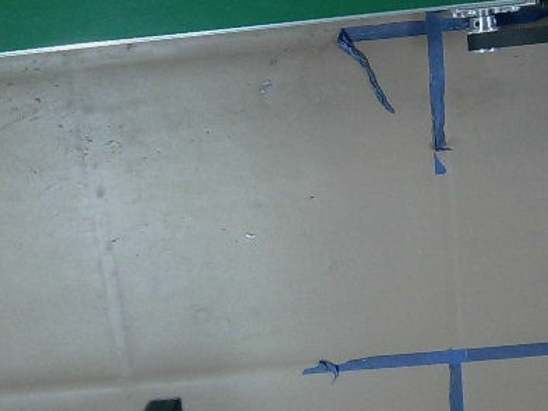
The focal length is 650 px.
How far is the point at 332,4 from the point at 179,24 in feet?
0.288

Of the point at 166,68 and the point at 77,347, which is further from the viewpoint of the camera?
the point at 77,347

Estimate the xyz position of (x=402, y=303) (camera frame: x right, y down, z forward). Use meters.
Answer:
(0.094, 0.072, 0.472)

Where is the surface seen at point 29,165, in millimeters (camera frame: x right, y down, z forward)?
(-173, -29, 478)

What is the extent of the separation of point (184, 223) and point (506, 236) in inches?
9.11

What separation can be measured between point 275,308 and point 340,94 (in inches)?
6.48

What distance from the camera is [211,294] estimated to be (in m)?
0.486

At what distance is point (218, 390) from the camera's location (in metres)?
0.503

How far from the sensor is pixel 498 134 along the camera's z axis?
437mm

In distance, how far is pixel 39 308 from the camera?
0.503 meters

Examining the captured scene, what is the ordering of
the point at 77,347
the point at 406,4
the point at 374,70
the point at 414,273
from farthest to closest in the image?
the point at 77,347
the point at 414,273
the point at 374,70
the point at 406,4

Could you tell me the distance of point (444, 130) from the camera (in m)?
0.441

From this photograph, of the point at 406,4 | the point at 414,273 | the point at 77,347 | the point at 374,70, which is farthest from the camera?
the point at 77,347

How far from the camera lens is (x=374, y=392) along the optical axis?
489mm

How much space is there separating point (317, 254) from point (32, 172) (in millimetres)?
212

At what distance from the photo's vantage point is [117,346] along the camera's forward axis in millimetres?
504

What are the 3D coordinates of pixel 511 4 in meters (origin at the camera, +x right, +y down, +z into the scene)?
(0.133, -0.113, 0.351)

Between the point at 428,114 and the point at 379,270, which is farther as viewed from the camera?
the point at 379,270

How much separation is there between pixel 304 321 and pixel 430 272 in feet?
0.325

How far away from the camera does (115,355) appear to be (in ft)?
1.659

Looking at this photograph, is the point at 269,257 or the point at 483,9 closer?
the point at 483,9

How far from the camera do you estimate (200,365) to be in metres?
0.500

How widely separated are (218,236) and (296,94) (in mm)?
117
